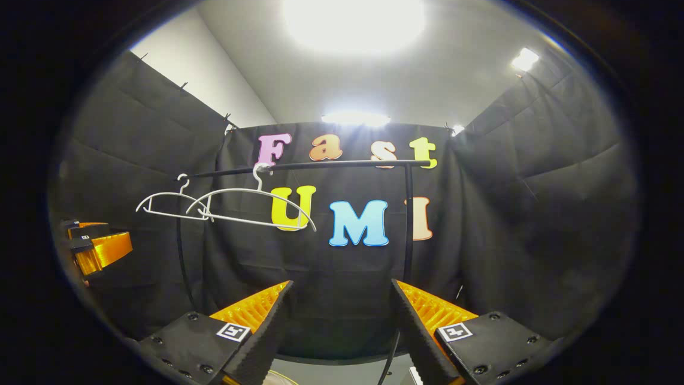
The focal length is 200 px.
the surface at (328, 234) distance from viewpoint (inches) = 43
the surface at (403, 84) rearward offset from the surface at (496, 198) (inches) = 55
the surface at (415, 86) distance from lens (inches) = 84
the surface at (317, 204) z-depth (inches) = 46
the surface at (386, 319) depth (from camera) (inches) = 34
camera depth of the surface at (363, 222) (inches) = 44
